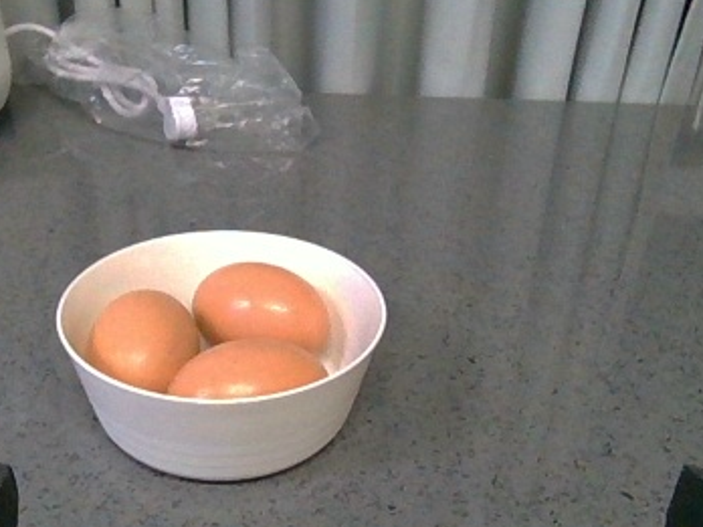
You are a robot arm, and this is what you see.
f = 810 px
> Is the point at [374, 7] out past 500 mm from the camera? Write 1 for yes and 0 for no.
1
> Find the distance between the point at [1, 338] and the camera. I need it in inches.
The depth is 13.6 in.
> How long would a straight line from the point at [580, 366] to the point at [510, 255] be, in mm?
It comes to 105 mm.
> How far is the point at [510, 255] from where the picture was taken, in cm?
The point at [510, 255] sits about 45.1 cm away.
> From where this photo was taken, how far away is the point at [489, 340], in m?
Around 0.372 m.
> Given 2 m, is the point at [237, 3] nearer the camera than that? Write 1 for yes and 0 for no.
1
